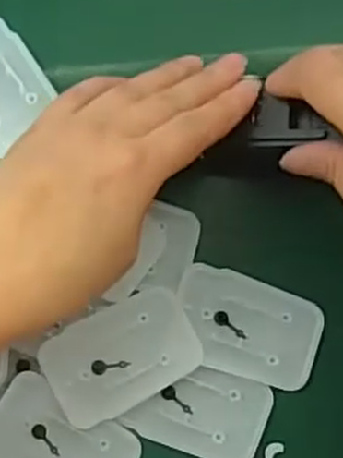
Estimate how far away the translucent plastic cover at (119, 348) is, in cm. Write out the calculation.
Endpoints: (53, 392), (188, 321)
Physical size ≈ 7.1 cm
Apparent size = √((188 - 53)² + (392 - 321)²) = 153 px
Focal length ≈ 730 px
Depth = focal length × physical size / apparent size = 730 × 7.1 / 153 = 33.9 cm
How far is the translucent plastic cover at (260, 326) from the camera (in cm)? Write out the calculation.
Endpoints: (178, 294), (321, 338)
Physical size ≈ 7.1 cm
Apparent size = √((321 - 178)² + (338 - 294)²) = 150 px
Depth = focal length × physical size / apparent size = 730 × 7.1 / 150 = 34.6 cm
